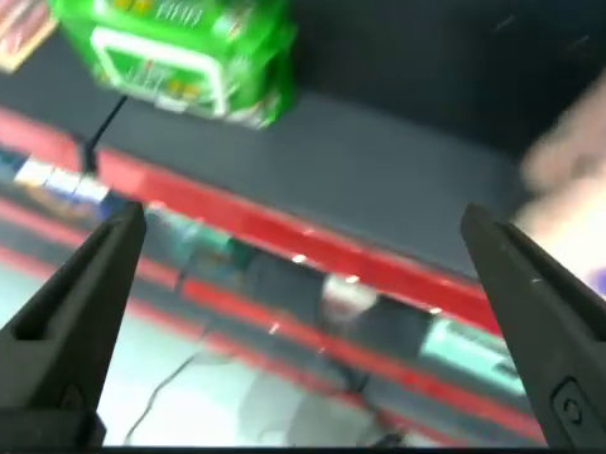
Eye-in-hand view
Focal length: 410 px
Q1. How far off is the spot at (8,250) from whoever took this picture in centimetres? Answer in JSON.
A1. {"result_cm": 102.7}

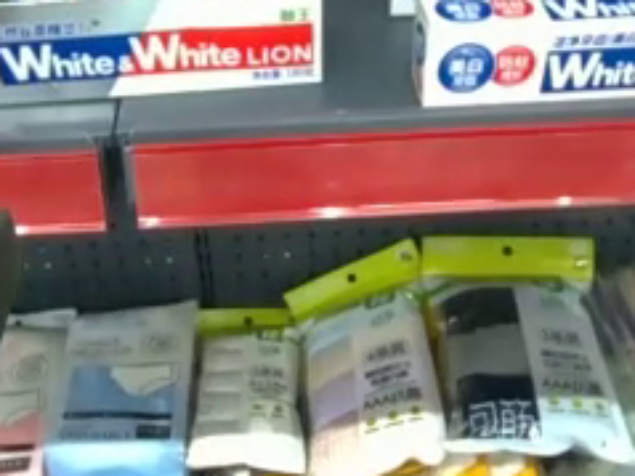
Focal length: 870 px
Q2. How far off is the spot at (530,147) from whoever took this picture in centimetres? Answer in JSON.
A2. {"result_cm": 41.9}

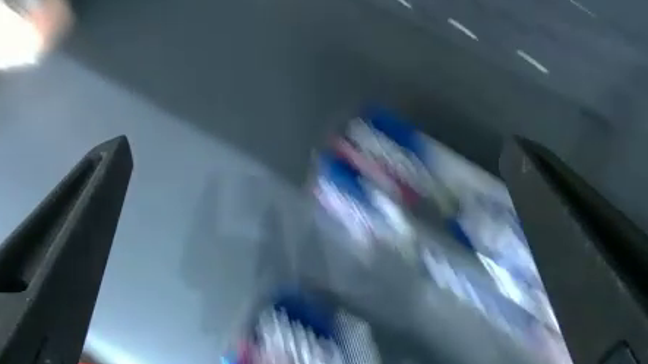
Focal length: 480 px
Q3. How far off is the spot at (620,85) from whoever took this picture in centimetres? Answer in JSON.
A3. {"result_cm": 32.9}

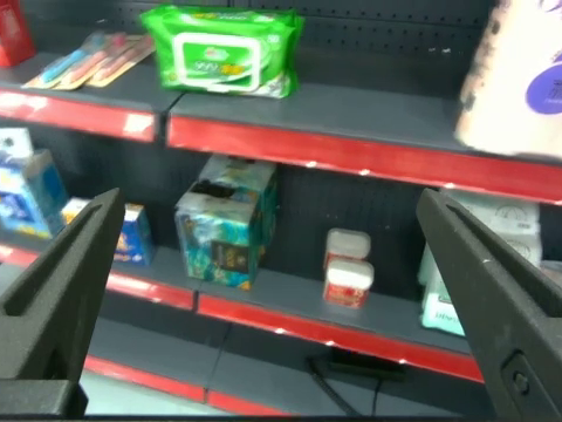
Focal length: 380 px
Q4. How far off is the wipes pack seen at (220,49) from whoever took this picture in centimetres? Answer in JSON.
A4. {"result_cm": 49.8}

